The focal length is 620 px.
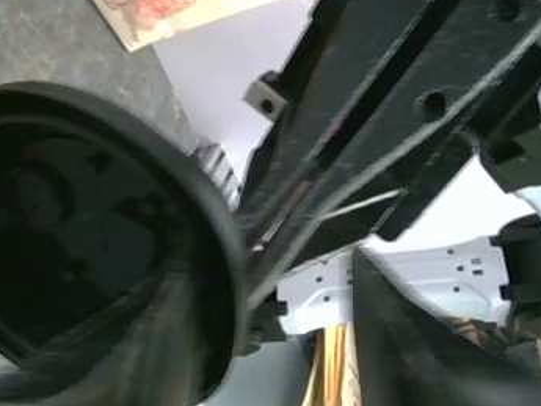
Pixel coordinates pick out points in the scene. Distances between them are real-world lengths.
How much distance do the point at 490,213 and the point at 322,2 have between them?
707 millimetres

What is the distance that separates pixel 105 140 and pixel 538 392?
0.10m

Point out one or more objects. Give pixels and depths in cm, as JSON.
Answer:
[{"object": "lid", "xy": [69, 221], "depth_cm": 15.8}]

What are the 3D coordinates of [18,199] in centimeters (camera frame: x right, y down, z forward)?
(-6.5, -0.1, 15.9)

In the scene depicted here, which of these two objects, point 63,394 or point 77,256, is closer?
point 63,394

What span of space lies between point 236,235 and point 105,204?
0.134ft

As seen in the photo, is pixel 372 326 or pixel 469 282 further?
pixel 469 282

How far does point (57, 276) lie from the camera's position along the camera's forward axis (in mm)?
172

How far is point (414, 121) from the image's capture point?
168mm

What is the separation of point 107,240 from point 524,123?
20.4 centimetres

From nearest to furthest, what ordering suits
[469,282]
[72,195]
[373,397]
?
[373,397], [72,195], [469,282]

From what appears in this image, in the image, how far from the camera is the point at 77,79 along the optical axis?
59.2 centimetres

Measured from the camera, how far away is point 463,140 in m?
0.20

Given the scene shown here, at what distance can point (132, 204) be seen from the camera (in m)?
0.15

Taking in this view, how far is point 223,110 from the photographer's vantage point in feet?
2.68

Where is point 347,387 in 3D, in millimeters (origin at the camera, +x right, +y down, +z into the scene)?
(116, 280, 937)

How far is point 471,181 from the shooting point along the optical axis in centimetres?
81.2

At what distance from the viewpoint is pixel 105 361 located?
0.08 metres
